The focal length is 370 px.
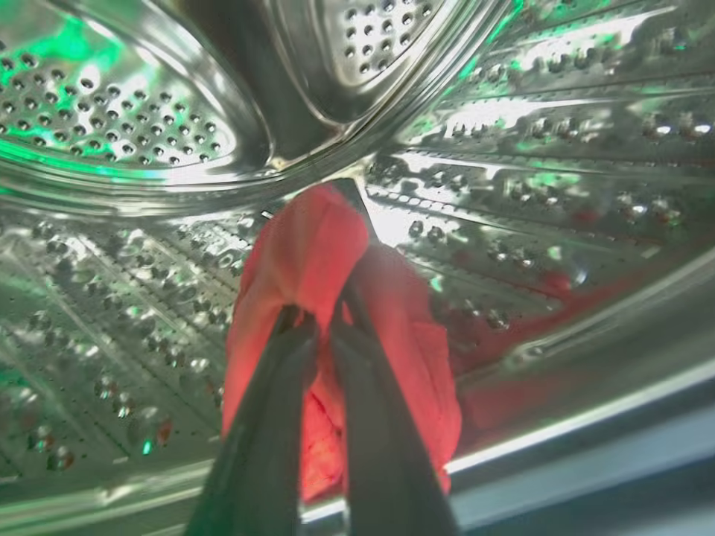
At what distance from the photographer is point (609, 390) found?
13.4 cm

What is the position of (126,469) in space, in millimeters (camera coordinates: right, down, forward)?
(-95, 83, 144)

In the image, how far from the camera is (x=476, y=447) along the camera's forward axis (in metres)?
0.144

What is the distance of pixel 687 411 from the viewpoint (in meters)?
0.120

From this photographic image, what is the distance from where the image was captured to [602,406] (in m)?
0.132

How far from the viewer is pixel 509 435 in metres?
0.143

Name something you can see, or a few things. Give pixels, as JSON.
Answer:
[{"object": "red garment", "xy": [309, 245]}, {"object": "steel drum", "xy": [80, 298]}]

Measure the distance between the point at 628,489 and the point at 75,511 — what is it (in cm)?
19.0

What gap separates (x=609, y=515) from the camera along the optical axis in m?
0.122

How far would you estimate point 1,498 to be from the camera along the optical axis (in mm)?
113

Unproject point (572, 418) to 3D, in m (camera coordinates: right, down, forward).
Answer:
(0.076, 0.053, 0.136)

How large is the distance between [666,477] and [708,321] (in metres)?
0.052

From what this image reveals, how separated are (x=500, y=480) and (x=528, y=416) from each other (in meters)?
0.025

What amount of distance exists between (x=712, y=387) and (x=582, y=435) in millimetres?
41

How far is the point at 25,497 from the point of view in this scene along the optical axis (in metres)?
0.118
